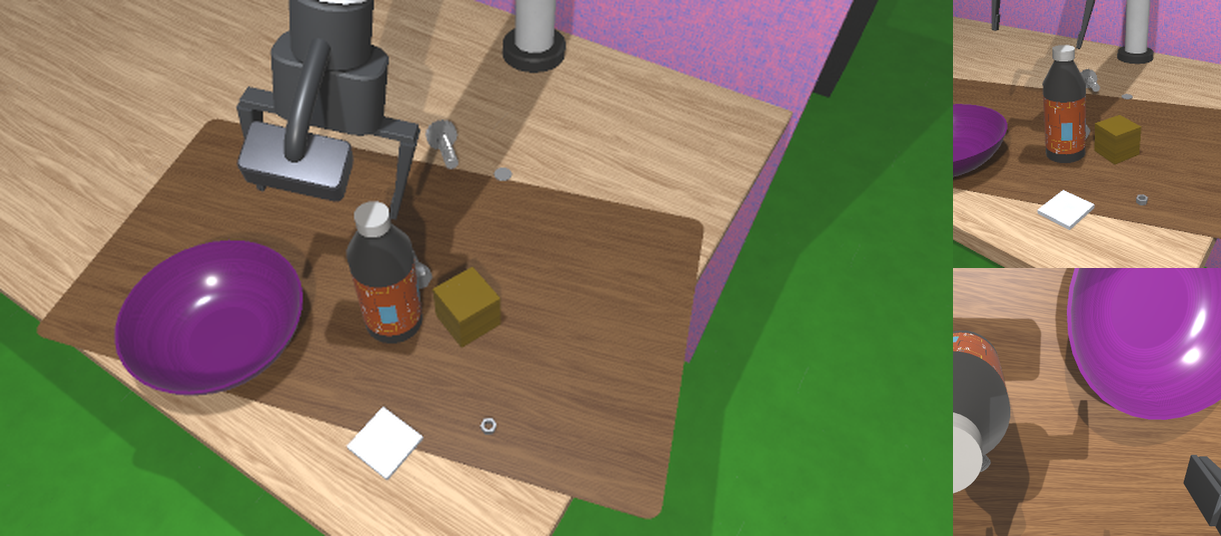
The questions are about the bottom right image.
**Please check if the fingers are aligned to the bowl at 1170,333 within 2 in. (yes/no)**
no

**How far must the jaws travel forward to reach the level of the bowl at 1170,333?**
19.3 cm

